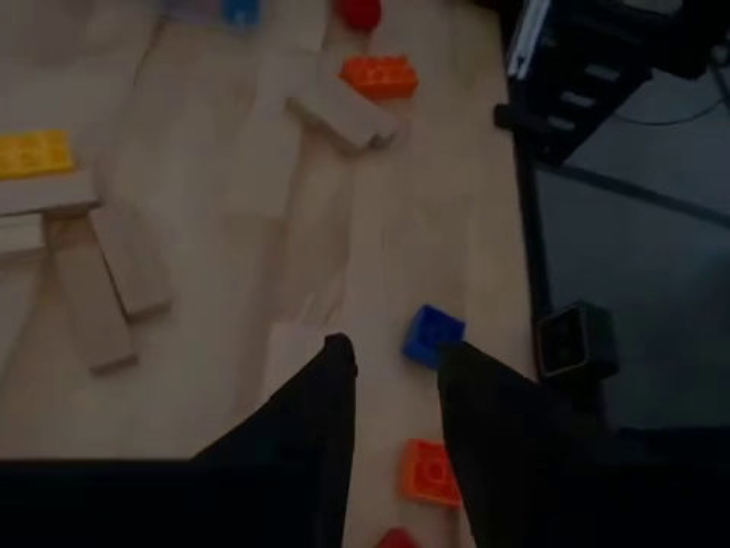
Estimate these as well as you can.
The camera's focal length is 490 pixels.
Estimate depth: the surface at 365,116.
It's about 41.2 centimetres away.
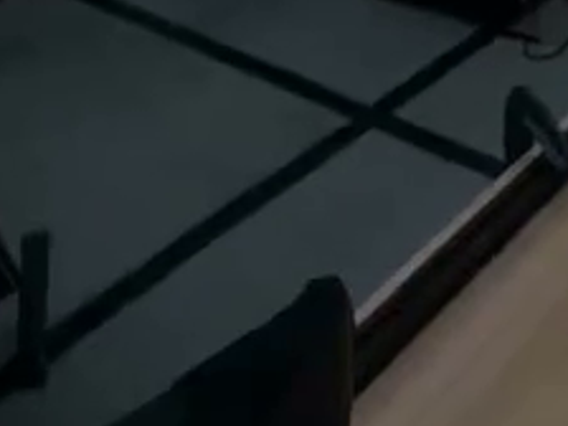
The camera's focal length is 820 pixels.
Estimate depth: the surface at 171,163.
It's about 210.5 centimetres away.
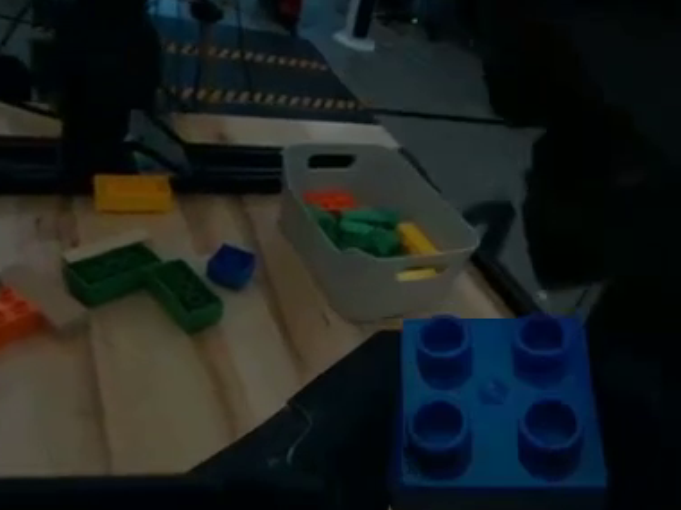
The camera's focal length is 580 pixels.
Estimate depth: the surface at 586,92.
It's about 12.1 centimetres away.
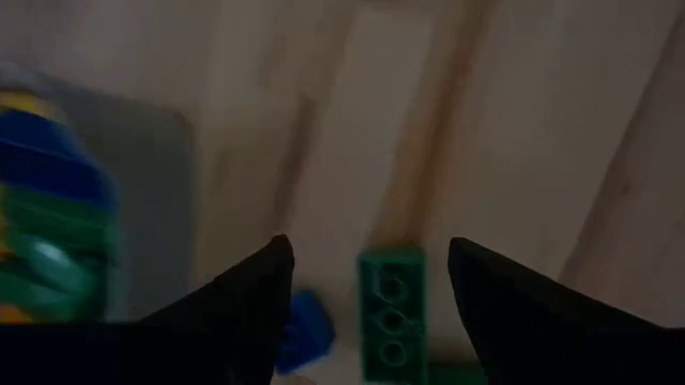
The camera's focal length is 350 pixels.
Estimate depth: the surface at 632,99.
It's about 14.8 centimetres away.
